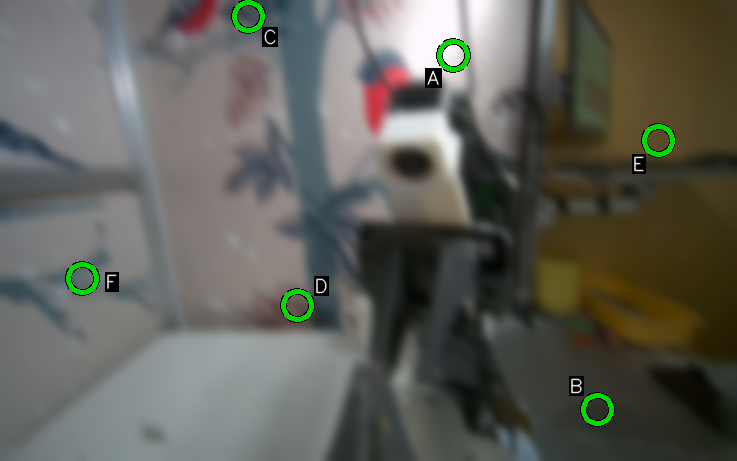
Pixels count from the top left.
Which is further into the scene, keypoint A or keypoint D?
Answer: Keypoint D is the more distant one.
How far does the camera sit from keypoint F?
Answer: I'd say 572 millimetres.
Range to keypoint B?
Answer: Around 452 millimetres.
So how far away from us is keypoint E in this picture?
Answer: I'd estimate 687 millimetres.
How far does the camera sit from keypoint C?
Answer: It's 603 millimetres away.
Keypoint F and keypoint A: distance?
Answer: Somewhere around 959 millimetres.
